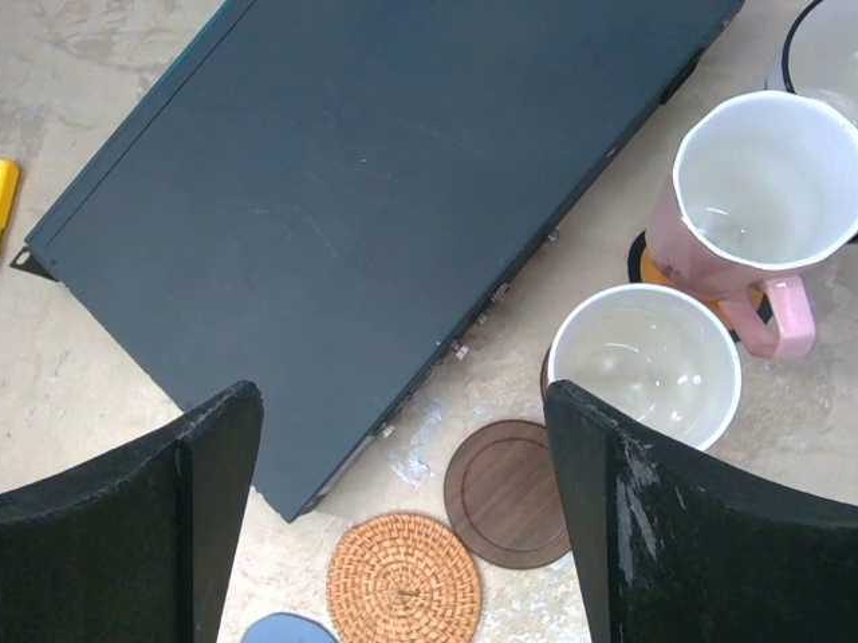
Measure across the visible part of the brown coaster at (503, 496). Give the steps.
True size ~ 8.7 cm
Opposite edges: (487, 426), (516, 568)
Size in the image = sqrt((516 - 487)**2 + (568 - 426)**2) = 145 px
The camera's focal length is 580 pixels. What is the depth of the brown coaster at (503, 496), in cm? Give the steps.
Depth = focal length * true size / size in the image = 580 * 8.7 / 145 = 34.8 cm
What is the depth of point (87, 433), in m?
0.433
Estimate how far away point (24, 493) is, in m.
0.078
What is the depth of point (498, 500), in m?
0.360
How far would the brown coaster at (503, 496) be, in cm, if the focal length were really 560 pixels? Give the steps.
Depth = focal length * true size / size in the image = 560 * 8.7 / 145 = 33.6 cm
